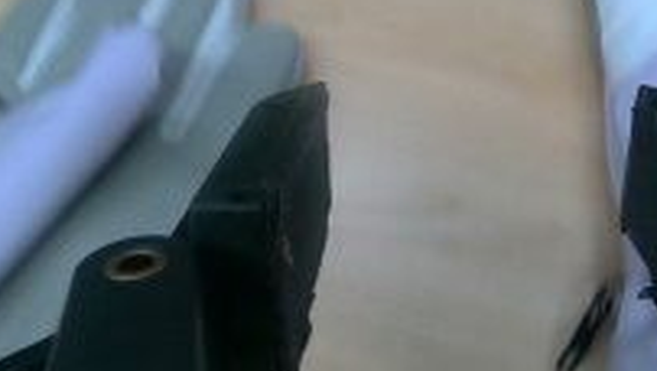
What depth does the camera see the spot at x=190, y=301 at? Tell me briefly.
Roughly 6.6 centimetres.
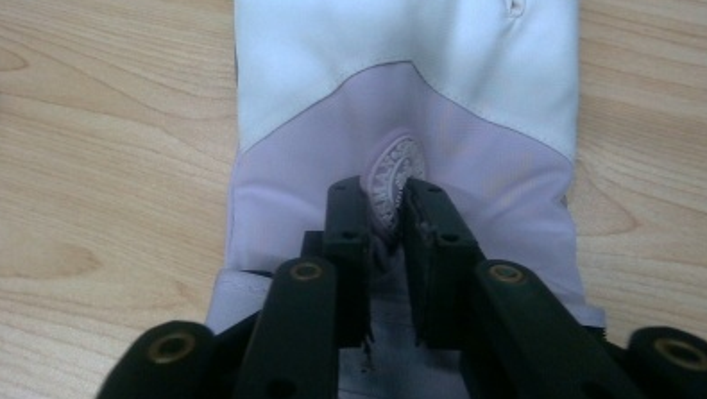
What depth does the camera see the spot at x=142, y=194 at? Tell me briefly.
Roughly 13.4 centimetres.
